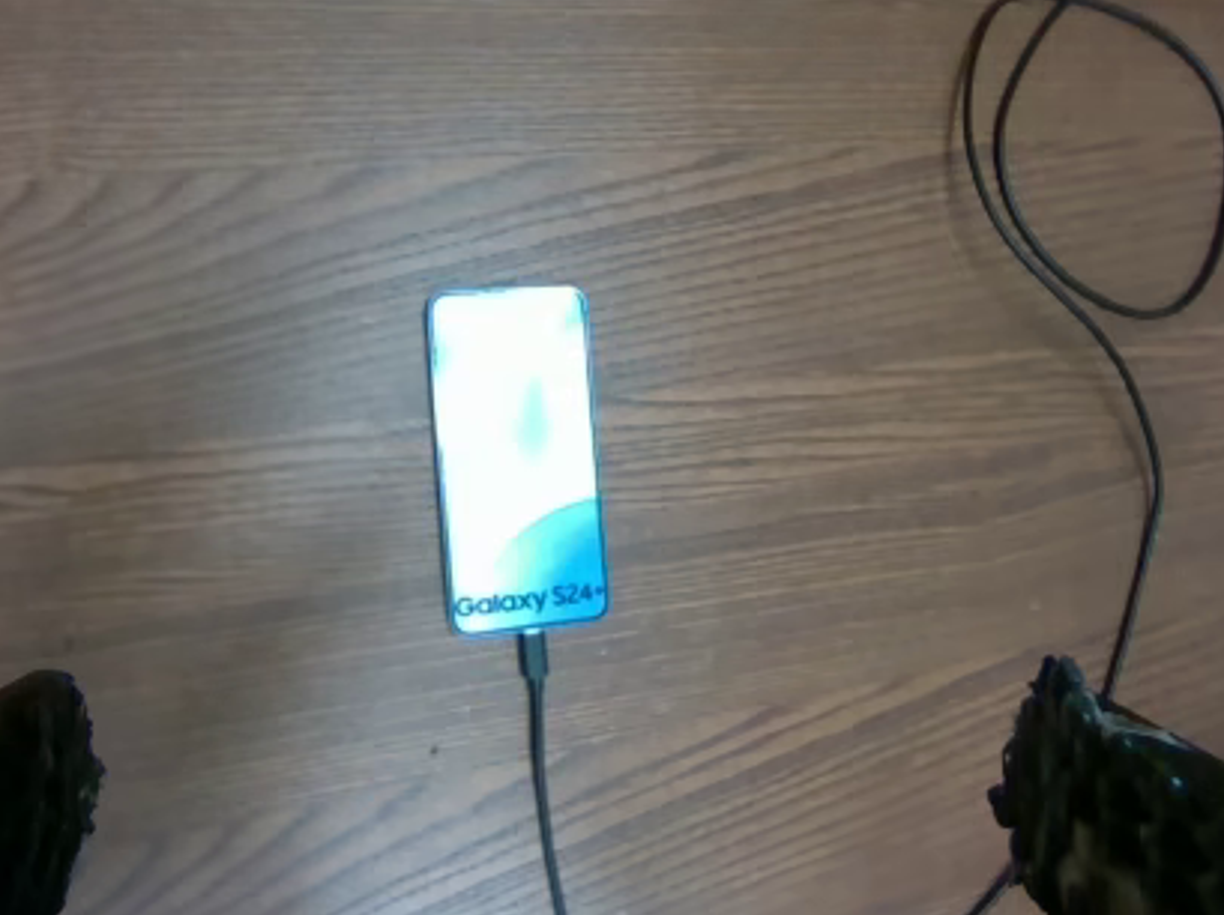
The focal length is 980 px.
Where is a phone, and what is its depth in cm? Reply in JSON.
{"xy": [510, 336], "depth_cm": 45.6}
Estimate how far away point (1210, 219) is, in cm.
59.2
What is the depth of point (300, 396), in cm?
43.6
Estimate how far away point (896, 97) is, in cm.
53.6
